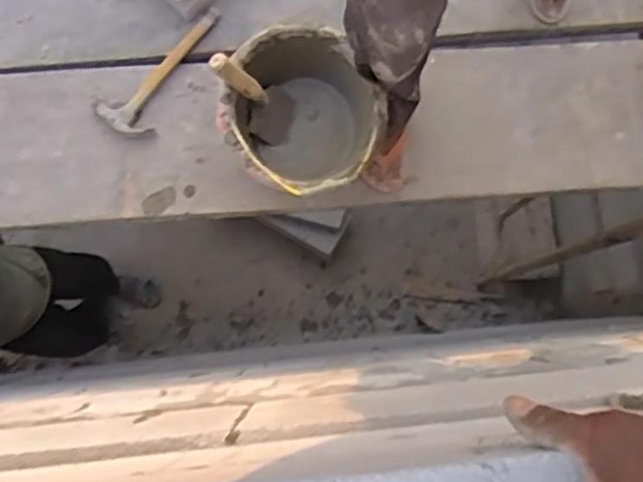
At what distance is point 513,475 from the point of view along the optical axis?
1.208 ft

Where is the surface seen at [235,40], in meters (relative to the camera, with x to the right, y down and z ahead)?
(-0.183, -0.427, 1.432)

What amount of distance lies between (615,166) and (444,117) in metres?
0.359

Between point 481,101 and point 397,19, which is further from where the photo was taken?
point 481,101

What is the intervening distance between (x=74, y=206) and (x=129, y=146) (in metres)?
0.167

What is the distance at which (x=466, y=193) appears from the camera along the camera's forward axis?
1402 millimetres

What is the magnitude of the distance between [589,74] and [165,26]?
0.901m

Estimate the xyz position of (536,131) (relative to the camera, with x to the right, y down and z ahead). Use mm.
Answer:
(443, -228, 1404)

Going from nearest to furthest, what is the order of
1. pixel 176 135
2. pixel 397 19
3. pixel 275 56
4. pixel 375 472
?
pixel 375 472, pixel 397 19, pixel 275 56, pixel 176 135

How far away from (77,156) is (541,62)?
3.245 ft

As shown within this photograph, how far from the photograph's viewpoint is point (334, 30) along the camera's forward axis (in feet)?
3.942

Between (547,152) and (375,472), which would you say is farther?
(547,152)

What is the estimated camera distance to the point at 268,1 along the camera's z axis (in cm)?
143.8

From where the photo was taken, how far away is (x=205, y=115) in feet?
4.593

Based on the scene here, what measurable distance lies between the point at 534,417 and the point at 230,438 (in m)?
0.278

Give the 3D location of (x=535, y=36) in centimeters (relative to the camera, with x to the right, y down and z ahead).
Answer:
(46.3, -44.3, 145.5)

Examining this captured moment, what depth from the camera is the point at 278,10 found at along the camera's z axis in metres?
1.441

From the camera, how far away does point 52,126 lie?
1402 mm

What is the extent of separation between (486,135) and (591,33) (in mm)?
344

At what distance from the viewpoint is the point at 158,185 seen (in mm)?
1377

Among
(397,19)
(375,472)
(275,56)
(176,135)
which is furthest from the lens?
(176,135)

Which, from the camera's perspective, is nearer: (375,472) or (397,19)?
(375,472)

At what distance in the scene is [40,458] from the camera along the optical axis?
1.870 ft
